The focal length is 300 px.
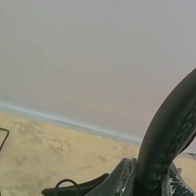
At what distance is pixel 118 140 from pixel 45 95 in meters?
0.261

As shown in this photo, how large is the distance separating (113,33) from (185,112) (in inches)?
20.72

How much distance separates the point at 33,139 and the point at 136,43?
0.334 meters

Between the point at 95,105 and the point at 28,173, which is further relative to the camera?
the point at 95,105

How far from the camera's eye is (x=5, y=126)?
2.393 ft

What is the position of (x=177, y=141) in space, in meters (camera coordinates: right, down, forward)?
(0.028, 0.016, 0.102)

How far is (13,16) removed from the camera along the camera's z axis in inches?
22.75

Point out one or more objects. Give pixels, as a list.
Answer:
- band [192, 105]

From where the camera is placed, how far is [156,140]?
0.105 m

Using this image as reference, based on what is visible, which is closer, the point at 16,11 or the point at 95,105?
the point at 16,11

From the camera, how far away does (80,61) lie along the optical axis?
665 mm

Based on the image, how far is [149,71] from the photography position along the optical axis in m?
0.696

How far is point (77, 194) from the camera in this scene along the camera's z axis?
55.1 cm

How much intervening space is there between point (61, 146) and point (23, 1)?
0.361 metres

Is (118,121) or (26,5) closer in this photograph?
(26,5)

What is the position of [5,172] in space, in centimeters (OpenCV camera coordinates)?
(-18.7, 15.7, 66.4)

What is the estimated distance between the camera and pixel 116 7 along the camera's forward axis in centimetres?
56.2

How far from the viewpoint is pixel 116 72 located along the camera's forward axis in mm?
695
